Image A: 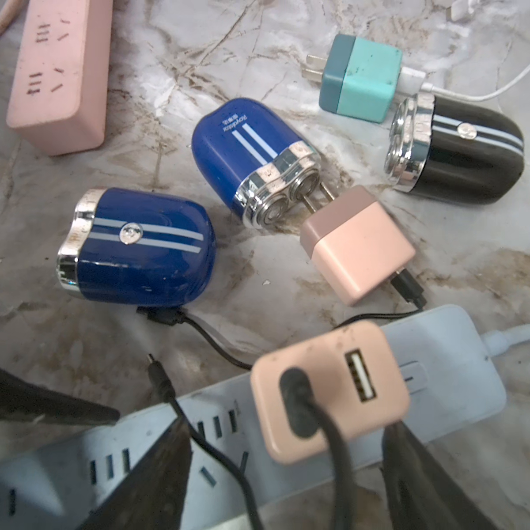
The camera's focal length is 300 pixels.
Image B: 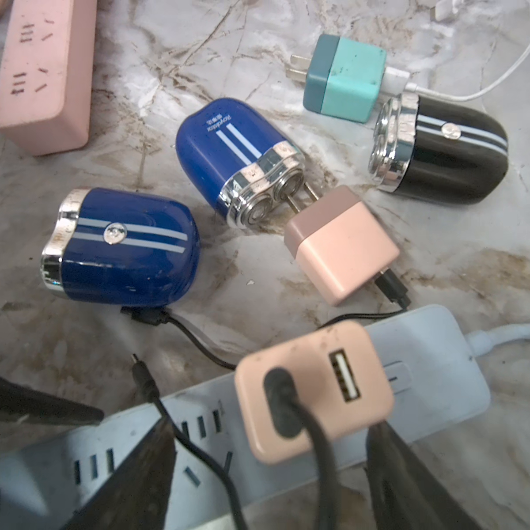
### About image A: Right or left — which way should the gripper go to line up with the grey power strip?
right

